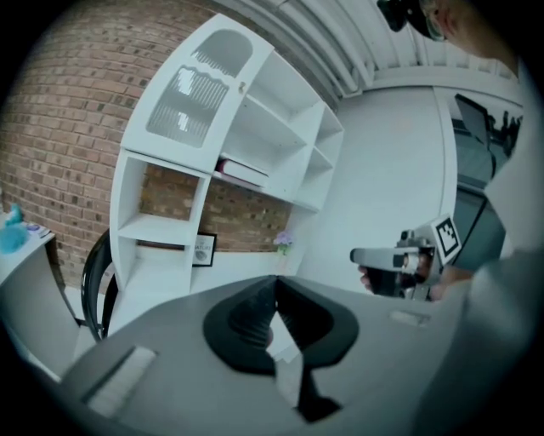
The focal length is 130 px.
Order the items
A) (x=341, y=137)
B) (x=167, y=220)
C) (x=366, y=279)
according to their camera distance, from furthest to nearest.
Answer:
(x=341, y=137)
(x=167, y=220)
(x=366, y=279)

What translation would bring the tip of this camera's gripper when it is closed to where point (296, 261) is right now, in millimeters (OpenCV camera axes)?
(160, 296, 799)

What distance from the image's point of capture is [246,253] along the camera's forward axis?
91.1cm

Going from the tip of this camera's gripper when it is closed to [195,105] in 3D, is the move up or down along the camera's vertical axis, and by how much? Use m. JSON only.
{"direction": "up", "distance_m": 0.388}

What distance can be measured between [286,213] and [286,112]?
0.768 meters

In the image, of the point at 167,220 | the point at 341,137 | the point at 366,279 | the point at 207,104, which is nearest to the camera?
the point at 366,279

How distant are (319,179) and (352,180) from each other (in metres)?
0.467

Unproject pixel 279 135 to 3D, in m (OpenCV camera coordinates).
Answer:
(0.030, -0.414, 0.612)

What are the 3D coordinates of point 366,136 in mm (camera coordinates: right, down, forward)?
(934, -782, 1000)

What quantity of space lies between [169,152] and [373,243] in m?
1.297

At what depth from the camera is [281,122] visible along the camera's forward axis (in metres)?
0.486

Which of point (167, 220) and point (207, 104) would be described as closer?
point (207, 104)

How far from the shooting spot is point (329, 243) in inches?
44.54

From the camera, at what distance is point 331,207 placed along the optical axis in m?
1.183

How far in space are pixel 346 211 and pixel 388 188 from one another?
0.415 meters

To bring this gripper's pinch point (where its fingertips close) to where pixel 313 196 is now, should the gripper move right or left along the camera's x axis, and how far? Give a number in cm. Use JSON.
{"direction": "right", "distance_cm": 27.4}

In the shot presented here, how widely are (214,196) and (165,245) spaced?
0.454m

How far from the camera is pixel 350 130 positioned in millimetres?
1132

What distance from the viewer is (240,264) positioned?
0.883m

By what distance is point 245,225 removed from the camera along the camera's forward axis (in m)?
0.871

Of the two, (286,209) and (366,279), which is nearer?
(366,279)

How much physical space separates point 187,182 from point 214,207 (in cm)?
20.6

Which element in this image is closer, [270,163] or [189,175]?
[189,175]

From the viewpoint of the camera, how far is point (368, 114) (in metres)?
0.988

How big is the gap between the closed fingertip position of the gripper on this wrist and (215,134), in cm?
43.3

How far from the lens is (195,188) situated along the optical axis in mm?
634

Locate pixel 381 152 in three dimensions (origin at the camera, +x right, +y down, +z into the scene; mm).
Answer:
(975, -560, 892)
